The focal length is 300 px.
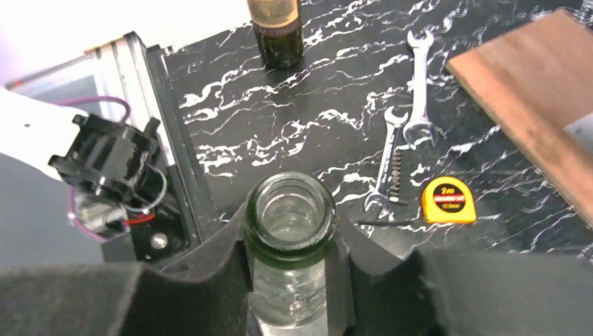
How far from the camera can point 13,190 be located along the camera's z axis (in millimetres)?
449

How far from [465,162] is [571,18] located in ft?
1.058

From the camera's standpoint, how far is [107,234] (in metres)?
0.409

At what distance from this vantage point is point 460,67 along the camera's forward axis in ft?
1.510

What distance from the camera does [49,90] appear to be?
52.4cm

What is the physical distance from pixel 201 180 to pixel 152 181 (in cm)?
6.7

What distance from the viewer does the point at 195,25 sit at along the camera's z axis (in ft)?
1.827

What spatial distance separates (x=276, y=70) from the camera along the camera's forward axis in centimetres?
50.1

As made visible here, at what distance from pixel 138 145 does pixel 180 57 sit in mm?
267

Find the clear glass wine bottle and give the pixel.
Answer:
[290,211]

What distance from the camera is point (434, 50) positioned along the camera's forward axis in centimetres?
49.2

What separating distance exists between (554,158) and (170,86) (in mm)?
575

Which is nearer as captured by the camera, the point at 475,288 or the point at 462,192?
the point at 475,288

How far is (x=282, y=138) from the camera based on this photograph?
17.64 inches

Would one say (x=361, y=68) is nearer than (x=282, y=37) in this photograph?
No

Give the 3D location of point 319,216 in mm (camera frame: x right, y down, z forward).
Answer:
(8, 17, 112)

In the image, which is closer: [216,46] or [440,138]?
[440,138]

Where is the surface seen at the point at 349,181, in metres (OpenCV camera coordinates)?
(0.072, 0.014, 0.413)

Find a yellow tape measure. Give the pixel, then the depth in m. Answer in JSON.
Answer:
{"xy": [447, 199], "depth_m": 0.372}

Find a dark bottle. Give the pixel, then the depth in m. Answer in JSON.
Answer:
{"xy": [276, 31], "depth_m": 0.425}
